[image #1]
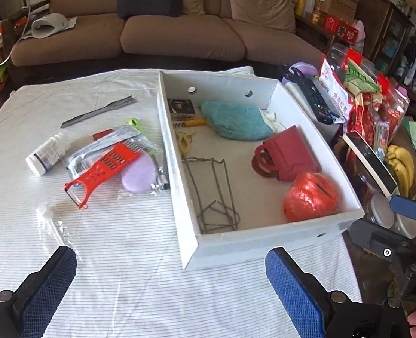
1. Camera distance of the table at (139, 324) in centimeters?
25.5
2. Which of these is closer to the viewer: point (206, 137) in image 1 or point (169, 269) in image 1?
point (169, 269) in image 1
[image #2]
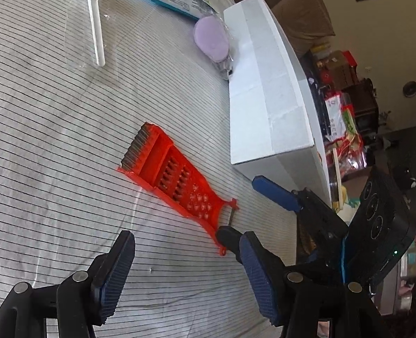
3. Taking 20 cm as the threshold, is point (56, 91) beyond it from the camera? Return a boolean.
false
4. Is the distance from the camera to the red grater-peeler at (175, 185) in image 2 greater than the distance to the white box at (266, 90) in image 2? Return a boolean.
false
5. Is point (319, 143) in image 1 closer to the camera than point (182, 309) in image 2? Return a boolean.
false
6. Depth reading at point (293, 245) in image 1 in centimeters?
34.8
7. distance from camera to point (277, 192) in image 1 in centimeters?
45.0
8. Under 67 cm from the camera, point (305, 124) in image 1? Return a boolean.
true
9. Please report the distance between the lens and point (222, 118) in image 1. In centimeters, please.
52.4
